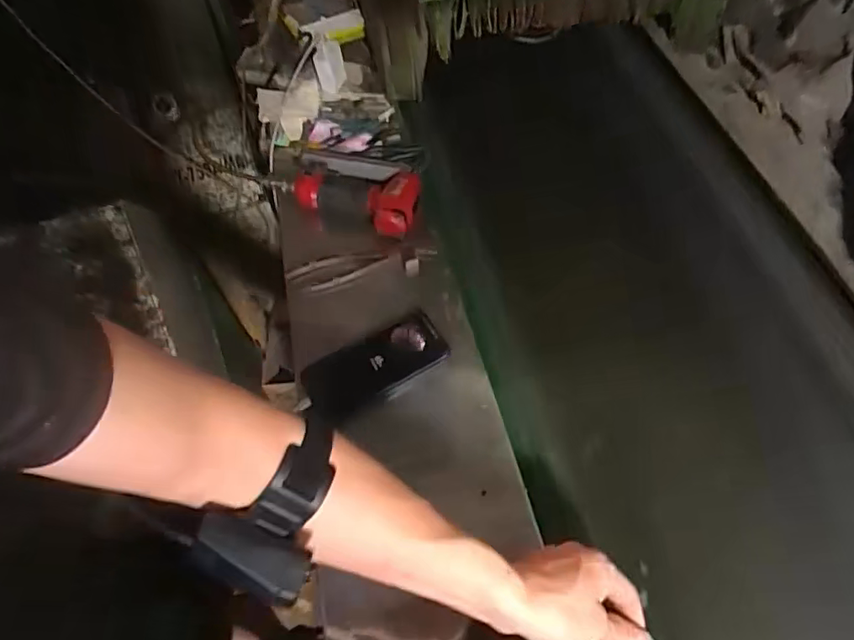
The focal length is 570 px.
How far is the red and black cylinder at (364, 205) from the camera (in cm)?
88.6
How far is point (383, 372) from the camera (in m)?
0.677
